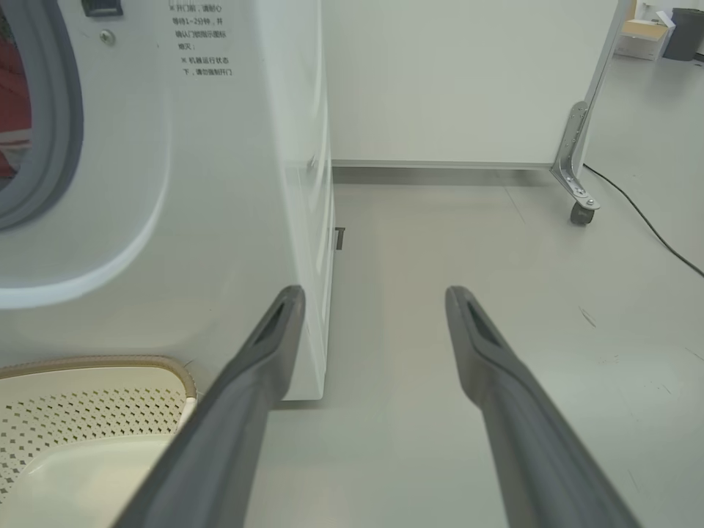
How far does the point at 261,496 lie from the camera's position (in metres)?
0.386

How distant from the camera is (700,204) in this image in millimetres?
821

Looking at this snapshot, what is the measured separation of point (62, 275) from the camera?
1.041 feet

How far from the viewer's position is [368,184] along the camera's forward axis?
89.8cm

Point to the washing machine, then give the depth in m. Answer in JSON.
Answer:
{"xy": [221, 182], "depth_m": 0.242}

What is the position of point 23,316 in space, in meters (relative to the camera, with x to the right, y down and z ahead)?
(-0.304, 0.049, 0.331)

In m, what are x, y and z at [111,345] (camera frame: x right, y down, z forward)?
(-0.239, 0.080, 0.359)

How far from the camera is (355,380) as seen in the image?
49.2cm

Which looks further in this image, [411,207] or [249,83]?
[411,207]

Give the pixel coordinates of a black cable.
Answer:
[699,271]

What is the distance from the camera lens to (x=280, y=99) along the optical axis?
0.223 m

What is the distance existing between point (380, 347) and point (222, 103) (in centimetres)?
40.5

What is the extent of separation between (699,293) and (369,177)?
0.704m

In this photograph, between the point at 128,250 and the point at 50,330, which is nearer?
the point at 128,250

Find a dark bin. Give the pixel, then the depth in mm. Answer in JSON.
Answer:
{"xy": [688, 31], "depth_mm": 2112}

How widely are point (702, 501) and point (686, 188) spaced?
834mm

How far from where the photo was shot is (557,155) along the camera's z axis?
0.841 m

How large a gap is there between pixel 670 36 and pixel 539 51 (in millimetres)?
2427

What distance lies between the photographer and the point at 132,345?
0.362 m

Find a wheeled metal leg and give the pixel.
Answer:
[573,199]

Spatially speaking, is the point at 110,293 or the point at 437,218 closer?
the point at 110,293
